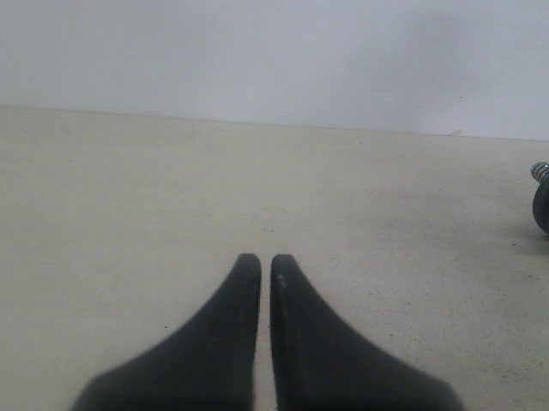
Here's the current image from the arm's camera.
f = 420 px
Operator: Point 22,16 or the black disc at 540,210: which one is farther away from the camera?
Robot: Point 22,16 is deeper.
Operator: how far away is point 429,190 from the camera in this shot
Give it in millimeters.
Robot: It's 550 mm away.
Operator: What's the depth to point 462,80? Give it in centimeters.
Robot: Approximately 67.4 cm.
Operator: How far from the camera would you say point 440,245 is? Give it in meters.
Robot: The camera is 0.451 m from point 440,245.
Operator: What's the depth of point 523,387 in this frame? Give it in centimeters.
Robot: Approximately 31.2 cm.
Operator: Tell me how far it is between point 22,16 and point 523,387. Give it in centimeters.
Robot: Just about 73.0 cm.
